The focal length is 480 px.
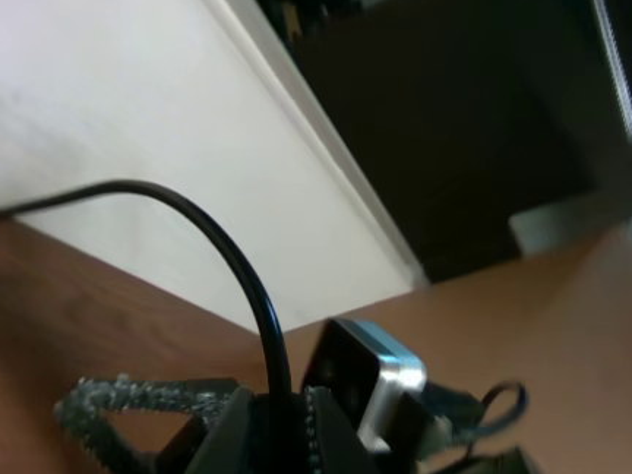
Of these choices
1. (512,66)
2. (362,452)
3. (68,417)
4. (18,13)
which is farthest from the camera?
(512,66)

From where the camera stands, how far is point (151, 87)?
439 mm

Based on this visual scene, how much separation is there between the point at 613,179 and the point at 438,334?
18.82 inches

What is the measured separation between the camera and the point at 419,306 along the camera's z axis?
100.9 cm

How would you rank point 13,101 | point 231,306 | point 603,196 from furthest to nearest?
point 603,196, point 231,306, point 13,101

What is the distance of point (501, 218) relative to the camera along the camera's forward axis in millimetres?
1012

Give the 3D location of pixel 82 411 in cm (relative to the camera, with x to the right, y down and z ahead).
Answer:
(-8.6, 6.5, 16.8)

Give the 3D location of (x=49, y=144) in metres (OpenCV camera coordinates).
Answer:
(-0.273, -0.095, 0.467)

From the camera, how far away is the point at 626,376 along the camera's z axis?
0.812 meters

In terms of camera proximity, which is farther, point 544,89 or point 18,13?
point 544,89

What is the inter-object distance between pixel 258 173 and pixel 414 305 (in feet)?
1.827

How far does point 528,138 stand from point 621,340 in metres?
0.383

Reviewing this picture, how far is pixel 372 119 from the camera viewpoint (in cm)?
78.1

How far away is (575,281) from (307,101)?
0.665m

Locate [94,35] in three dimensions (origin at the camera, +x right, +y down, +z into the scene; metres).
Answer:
(-0.184, -0.167, 0.383)

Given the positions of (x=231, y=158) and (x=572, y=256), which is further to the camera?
(x=572, y=256)

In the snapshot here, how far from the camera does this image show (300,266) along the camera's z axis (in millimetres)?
831

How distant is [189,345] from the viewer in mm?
812

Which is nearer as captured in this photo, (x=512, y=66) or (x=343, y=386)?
(x=343, y=386)

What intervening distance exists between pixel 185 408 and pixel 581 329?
2.822 ft

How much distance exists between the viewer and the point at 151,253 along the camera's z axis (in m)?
0.689

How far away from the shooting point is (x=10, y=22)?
0.356 meters

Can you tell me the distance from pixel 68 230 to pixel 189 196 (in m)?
0.168
